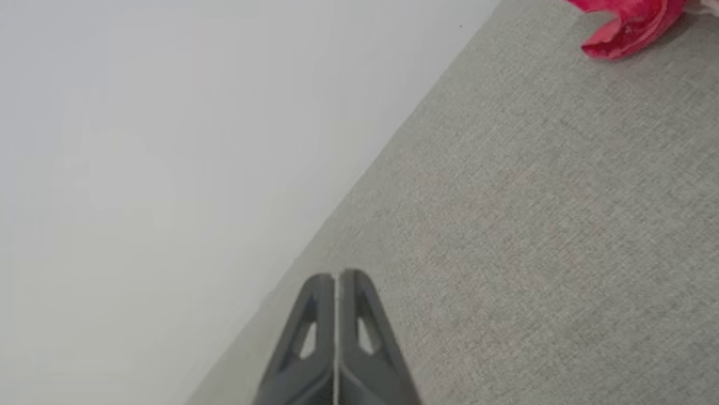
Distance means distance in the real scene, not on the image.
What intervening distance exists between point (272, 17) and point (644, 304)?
0.47m

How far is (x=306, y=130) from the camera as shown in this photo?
24.37 inches

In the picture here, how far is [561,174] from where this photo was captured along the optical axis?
239mm

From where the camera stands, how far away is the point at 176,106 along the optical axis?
577mm

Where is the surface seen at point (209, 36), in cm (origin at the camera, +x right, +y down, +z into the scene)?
(-16.0, -17.7, 54.8)

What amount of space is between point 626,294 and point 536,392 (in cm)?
4.9

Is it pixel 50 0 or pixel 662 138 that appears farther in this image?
pixel 50 0

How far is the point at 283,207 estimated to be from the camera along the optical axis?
0.67m

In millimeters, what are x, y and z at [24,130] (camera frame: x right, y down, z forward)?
(-373, -80, 557)

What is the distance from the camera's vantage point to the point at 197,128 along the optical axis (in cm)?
59.6

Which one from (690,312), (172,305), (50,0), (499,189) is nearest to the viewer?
(690,312)

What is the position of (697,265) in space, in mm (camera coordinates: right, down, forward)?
(108, 20, 174)

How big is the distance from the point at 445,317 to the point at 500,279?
3.5cm

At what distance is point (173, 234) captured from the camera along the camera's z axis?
0.66m

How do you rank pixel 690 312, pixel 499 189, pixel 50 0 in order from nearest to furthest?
pixel 690 312
pixel 499 189
pixel 50 0

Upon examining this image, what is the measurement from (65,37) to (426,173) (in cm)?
42.1

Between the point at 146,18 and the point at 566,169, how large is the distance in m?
0.46

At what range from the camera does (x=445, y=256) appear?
27.9 centimetres

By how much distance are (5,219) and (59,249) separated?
0.07 meters

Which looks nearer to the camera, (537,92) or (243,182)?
(537,92)

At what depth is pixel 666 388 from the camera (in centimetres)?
16.6

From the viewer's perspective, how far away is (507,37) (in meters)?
0.35
